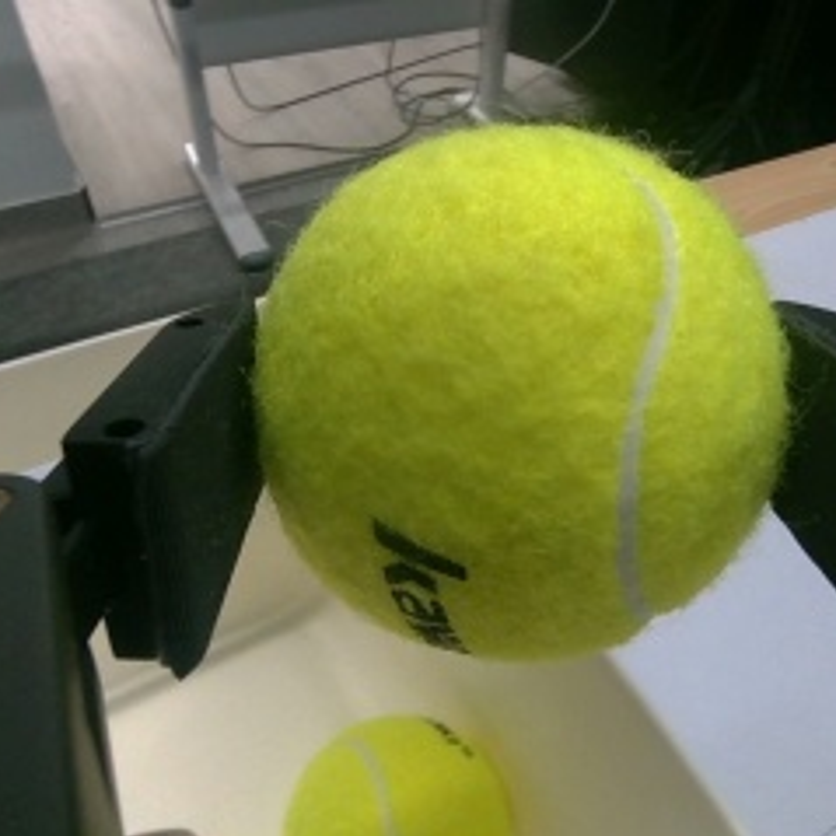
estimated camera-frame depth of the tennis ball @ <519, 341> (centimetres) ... 7.9
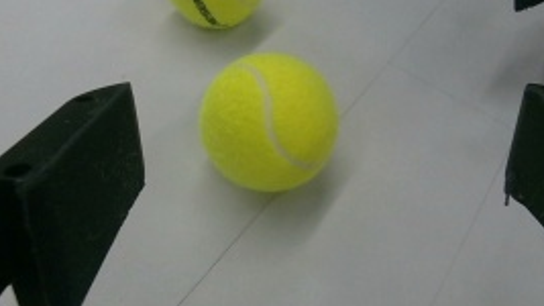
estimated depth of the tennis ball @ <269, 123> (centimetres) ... 18.6
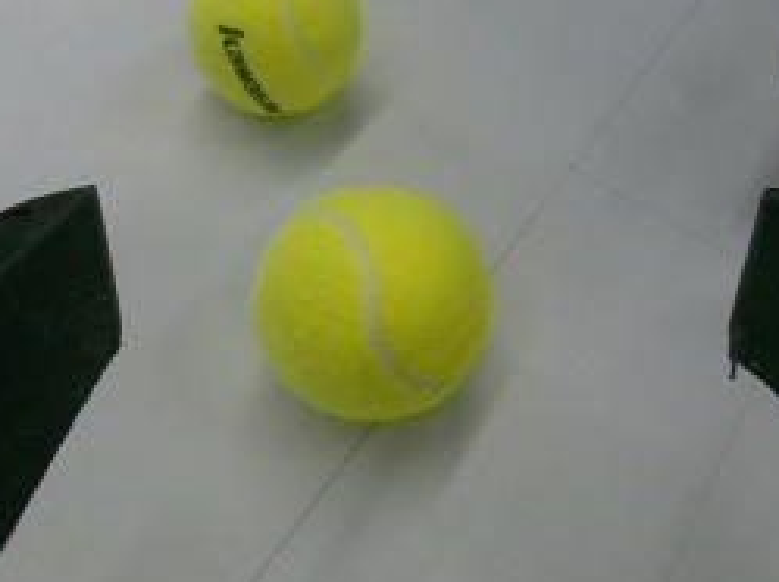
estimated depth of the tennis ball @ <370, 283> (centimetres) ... 16.4
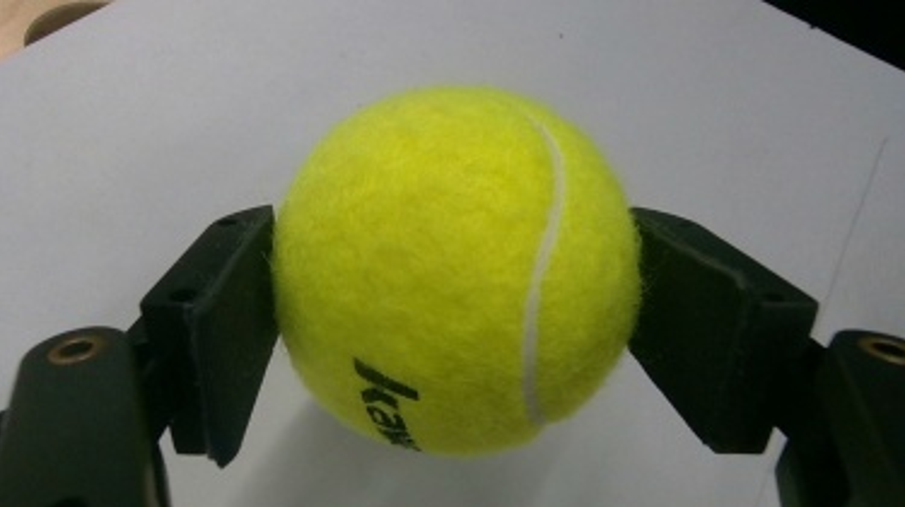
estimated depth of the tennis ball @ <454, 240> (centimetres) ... 7.8
